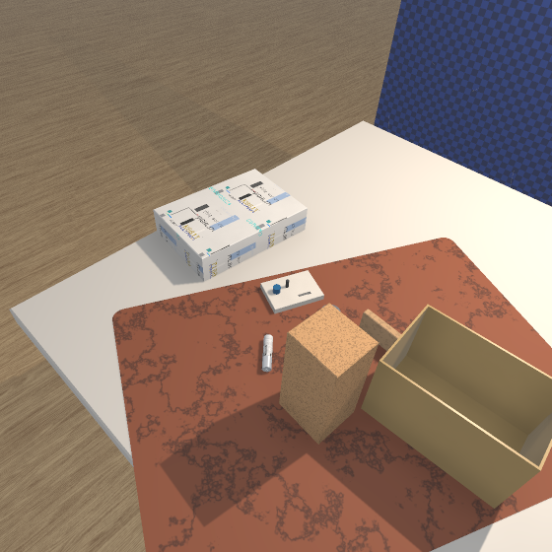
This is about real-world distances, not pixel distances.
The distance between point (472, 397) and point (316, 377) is 211 mm.
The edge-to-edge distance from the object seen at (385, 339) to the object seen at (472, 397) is 9 mm.
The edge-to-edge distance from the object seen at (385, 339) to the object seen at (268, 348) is 106 mm.
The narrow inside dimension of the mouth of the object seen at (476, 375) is 89 mm.
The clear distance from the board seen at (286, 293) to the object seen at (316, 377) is 96 mm.
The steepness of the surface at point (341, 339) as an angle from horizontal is 0 deg.
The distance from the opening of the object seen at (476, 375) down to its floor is 88 mm.
